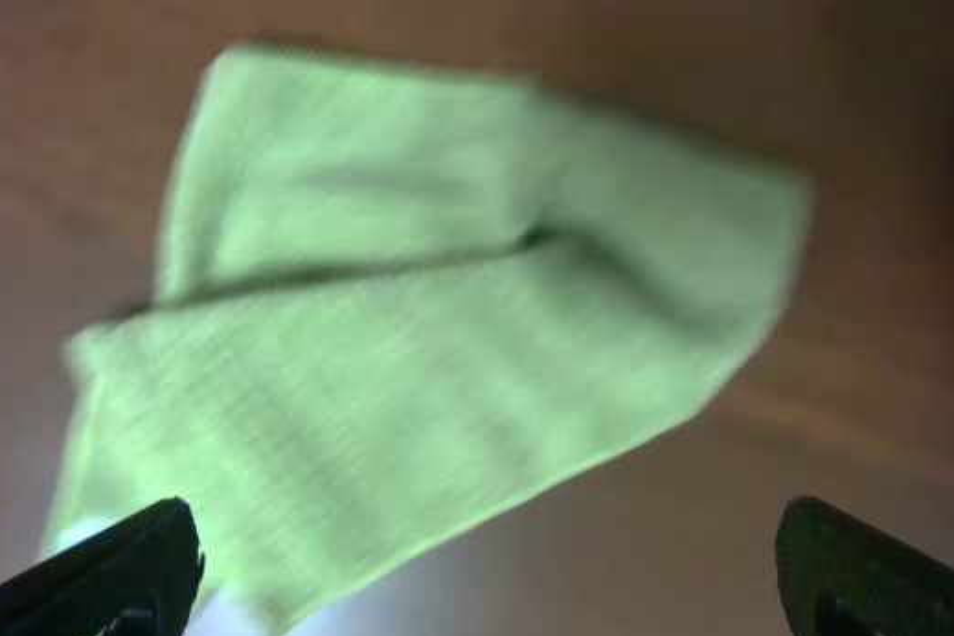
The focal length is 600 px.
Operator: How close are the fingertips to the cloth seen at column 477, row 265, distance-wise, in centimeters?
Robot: 17.0 centimeters
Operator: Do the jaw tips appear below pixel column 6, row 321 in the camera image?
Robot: yes
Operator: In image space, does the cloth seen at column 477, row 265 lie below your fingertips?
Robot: no
